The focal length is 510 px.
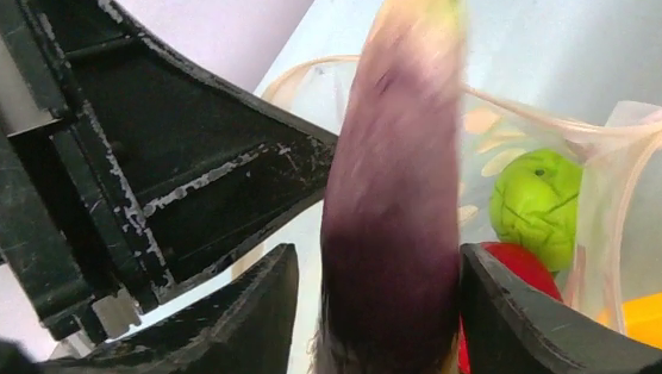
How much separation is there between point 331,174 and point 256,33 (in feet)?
1.958

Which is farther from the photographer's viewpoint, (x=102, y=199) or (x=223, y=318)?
(x=102, y=199)

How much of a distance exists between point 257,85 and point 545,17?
1.262 feet

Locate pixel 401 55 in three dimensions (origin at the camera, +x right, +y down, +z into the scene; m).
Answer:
(0.015, -0.028, 0.109)

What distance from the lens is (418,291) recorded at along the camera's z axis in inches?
4.63

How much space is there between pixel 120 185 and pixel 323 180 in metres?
0.067

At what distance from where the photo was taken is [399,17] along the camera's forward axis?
110mm

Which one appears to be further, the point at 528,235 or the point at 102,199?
the point at 528,235

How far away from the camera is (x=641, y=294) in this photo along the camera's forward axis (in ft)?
0.960

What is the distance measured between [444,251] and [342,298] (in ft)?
0.088

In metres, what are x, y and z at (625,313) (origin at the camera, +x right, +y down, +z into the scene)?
(0.146, 0.063, 0.239)

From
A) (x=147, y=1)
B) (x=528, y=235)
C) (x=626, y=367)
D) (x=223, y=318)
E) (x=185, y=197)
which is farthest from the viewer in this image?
(x=147, y=1)

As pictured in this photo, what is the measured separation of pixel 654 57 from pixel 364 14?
1.061 feet

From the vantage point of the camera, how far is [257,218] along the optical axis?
6.12 inches

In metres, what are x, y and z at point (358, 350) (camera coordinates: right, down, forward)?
(0.007, 0.040, 0.123)

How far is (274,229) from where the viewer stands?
160mm

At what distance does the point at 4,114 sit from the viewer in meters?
0.103

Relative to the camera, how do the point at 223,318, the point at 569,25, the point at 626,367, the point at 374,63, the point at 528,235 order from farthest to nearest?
1. the point at 569,25
2. the point at 528,235
3. the point at 374,63
4. the point at 223,318
5. the point at 626,367

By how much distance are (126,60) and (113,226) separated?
4.2 centimetres

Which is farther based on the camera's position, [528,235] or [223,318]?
[528,235]

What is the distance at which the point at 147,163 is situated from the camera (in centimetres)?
13.6

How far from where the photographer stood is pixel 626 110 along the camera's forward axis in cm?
35.4

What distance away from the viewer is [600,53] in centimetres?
39.0
